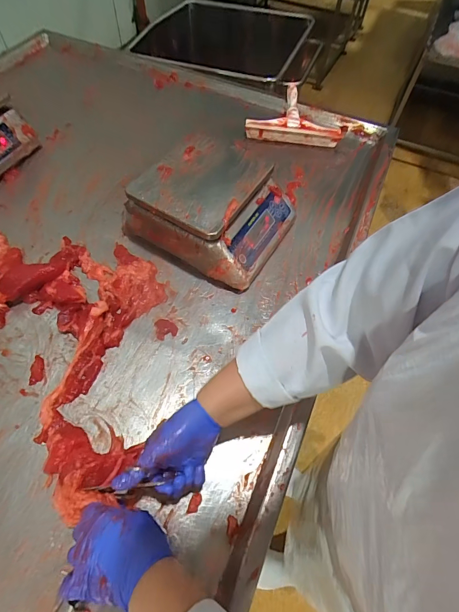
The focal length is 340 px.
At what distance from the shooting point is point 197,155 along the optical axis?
62.9 cm

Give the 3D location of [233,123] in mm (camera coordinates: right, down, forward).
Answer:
(10, -456, 846)

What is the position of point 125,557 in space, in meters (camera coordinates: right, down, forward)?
(-0.105, 0.252, 0.340)

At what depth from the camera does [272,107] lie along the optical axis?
3.102 feet

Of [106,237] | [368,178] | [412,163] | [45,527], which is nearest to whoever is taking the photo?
[45,527]

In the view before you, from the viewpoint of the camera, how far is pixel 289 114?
33.92 inches

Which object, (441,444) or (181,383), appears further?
(181,383)

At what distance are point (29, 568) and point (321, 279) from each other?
1.590 ft

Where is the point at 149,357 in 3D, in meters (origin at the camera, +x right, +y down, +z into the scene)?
(-0.131, 0.084, 0.557)

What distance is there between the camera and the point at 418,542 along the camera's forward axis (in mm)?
162

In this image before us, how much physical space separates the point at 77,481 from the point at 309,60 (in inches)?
75.15

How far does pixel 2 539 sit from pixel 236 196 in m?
0.584

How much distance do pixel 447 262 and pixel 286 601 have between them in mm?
1285

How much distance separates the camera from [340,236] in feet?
2.279

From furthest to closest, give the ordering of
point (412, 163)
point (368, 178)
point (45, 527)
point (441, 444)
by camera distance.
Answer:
1. point (412, 163)
2. point (368, 178)
3. point (45, 527)
4. point (441, 444)

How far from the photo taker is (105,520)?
36.8 centimetres

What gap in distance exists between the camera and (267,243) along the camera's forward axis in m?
0.632

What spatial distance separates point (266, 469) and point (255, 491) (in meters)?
0.032

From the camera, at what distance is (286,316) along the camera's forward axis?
400 mm

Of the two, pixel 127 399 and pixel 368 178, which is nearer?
pixel 127 399

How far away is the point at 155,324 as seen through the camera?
58.2 cm

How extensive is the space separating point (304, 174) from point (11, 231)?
639mm

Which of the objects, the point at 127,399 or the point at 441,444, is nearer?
the point at 441,444
